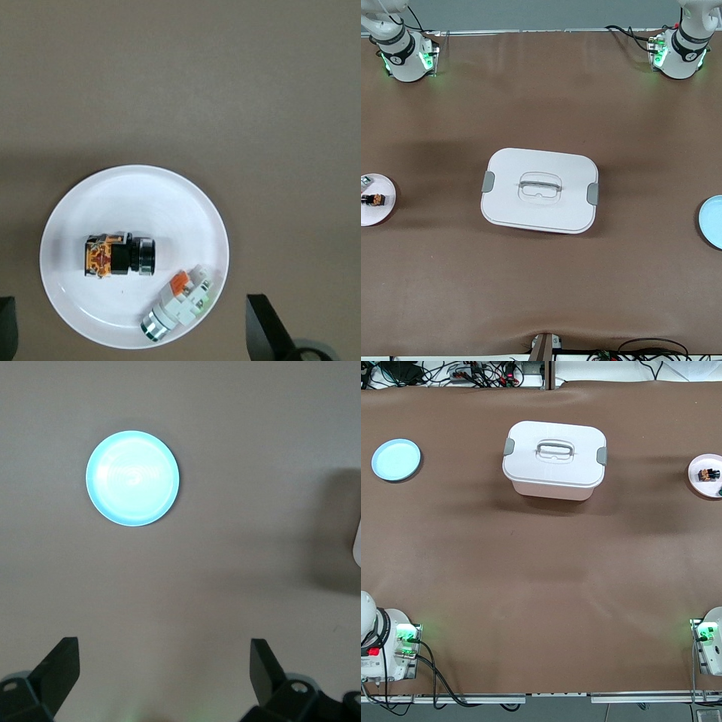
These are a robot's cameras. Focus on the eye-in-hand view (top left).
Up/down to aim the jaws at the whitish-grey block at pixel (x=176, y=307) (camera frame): Down.
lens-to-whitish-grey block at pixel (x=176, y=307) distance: 36.9 centimetres.
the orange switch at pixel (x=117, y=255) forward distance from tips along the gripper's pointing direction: 19.6 centimetres.
